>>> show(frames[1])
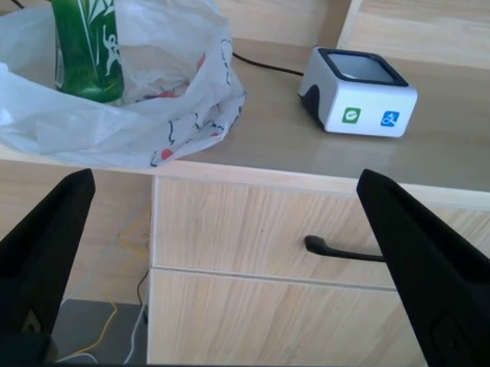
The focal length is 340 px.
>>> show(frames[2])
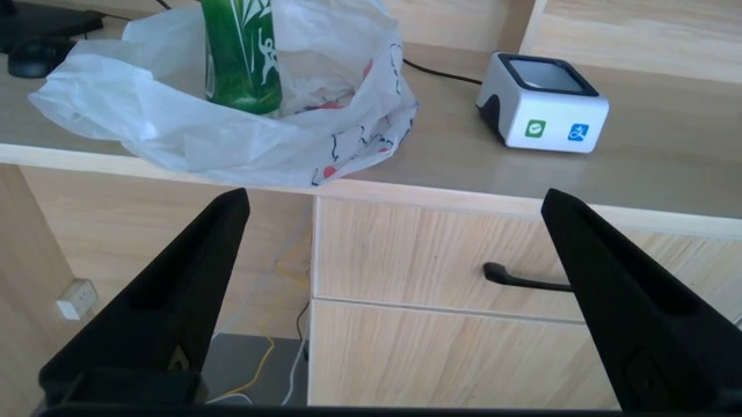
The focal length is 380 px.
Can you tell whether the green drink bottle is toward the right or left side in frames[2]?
left

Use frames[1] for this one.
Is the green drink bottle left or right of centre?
left

